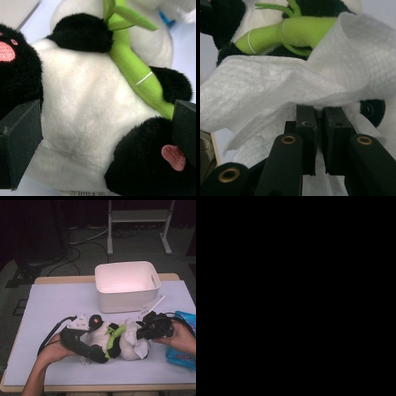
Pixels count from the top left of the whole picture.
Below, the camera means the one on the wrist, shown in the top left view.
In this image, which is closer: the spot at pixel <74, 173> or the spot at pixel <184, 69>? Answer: The spot at pixel <74, 173>.
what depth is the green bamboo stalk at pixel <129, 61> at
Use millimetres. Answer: Around 125 millimeters.
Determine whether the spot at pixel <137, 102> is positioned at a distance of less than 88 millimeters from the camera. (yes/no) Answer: No.
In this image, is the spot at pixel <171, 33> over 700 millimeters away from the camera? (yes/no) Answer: No.
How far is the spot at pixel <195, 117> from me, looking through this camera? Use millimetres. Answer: Around 76 millimeters.
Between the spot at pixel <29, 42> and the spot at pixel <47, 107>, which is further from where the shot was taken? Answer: The spot at pixel <29, 42>.
